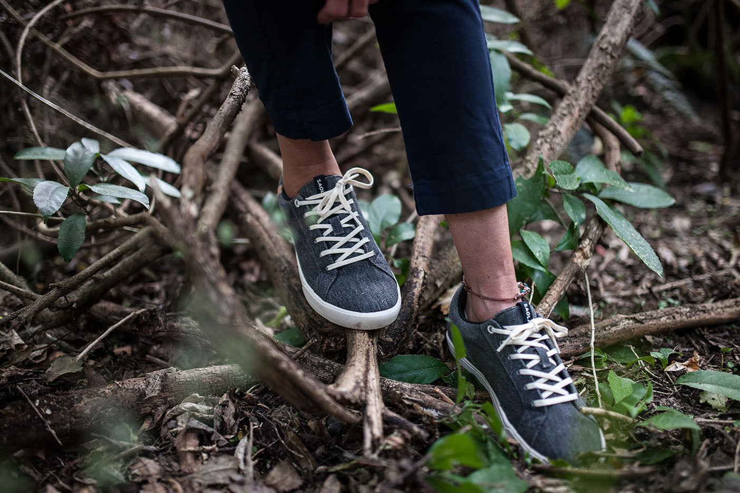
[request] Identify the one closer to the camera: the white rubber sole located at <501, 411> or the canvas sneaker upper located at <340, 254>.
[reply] The white rubber sole.
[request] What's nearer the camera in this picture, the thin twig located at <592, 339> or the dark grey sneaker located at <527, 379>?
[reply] The dark grey sneaker.
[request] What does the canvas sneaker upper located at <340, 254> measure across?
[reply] Approximately 0.100 metres.
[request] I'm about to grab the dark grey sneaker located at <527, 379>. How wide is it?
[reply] Approximately 0.110 metres.
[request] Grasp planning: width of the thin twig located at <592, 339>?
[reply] Approximately 0.004 metres.
